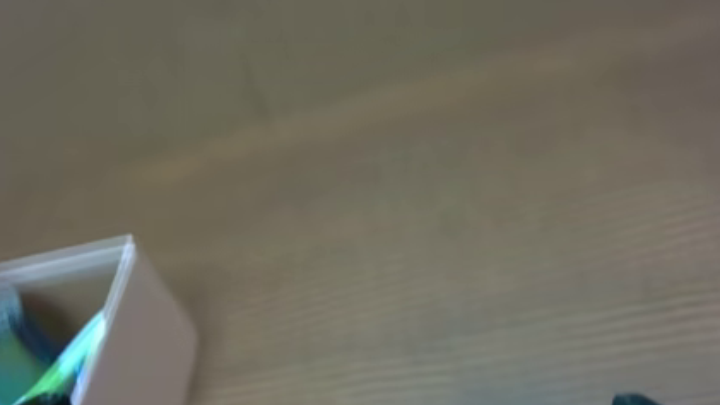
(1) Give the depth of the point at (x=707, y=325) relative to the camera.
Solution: 33.6 cm
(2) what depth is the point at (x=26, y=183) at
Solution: 69.1 cm
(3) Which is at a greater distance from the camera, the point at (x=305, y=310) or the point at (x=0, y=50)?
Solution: the point at (x=0, y=50)
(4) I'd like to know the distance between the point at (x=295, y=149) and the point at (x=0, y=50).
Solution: 33.8 cm
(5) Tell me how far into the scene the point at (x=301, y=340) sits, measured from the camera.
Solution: 39.9 cm
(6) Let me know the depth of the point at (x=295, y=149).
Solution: 60.7 cm
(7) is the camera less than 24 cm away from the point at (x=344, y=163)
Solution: nope
